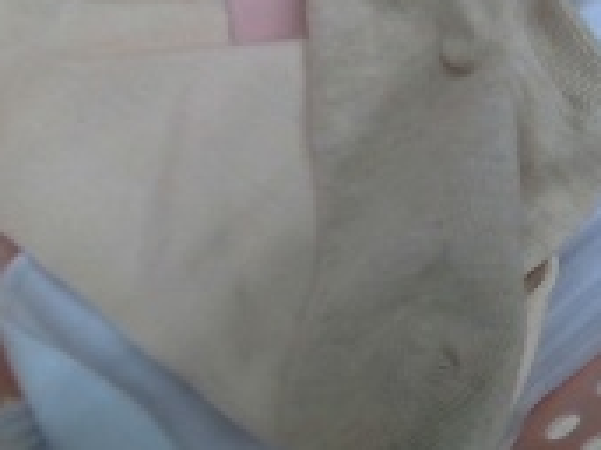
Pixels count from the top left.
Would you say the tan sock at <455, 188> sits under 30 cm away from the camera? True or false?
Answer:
True
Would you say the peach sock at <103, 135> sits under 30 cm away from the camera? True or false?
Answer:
True
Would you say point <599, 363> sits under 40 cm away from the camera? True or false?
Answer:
True
